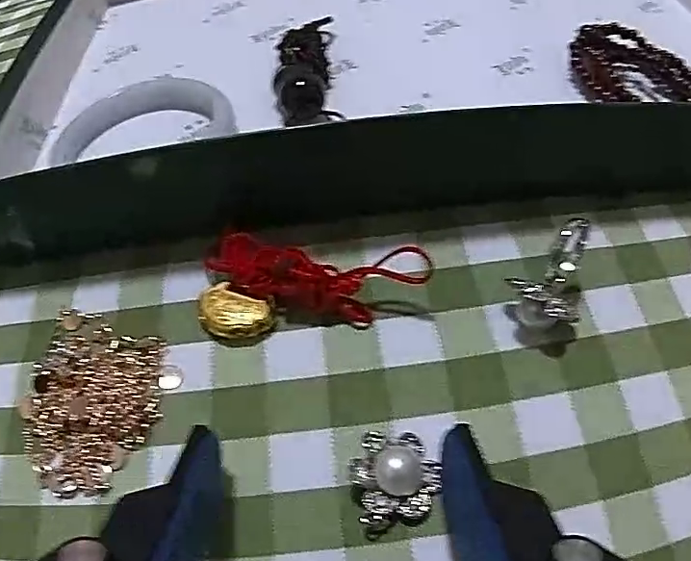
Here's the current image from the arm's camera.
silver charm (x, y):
(x=543, y=300)
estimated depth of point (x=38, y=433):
5.4 in
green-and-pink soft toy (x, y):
no green-and-pink soft toy in this image
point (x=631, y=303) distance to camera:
6.0 in
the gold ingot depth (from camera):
6.0 in
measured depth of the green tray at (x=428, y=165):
6.4 in
